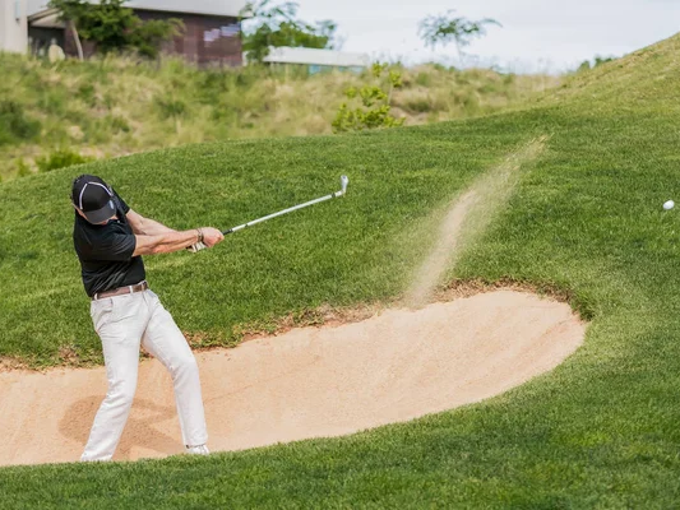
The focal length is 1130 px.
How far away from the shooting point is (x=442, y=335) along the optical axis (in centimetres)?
1299

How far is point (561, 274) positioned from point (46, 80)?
2692cm

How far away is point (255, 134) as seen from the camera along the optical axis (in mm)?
36731

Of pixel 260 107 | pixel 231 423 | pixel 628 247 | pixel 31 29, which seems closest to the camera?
pixel 231 423

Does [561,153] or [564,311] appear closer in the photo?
[564,311]

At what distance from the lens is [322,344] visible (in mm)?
13280

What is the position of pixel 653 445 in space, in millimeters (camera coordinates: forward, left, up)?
(7864, -2186, -1329)

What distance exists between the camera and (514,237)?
1498cm

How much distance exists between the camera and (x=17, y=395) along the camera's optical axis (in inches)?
507

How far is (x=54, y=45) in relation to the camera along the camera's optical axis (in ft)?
151

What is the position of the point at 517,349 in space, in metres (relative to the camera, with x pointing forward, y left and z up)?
(12.32, -1.94, -1.04)

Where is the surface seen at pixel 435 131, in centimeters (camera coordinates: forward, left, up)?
(2212, -188, 242)

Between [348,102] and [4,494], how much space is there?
31.7 m

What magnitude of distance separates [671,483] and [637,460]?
18.3 inches

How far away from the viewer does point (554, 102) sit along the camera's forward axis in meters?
24.8

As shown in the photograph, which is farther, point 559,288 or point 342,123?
point 342,123

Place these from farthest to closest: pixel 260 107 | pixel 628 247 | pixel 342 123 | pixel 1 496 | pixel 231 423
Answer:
1. pixel 260 107
2. pixel 342 123
3. pixel 628 247
4. pixel 231 423
5. pixel 1 496

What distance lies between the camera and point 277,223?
16697mm

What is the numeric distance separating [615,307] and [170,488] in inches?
250

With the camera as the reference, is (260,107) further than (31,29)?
No

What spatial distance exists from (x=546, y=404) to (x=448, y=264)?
5349 millimetres

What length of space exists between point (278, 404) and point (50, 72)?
91.1ft

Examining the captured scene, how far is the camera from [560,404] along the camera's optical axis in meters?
9.17
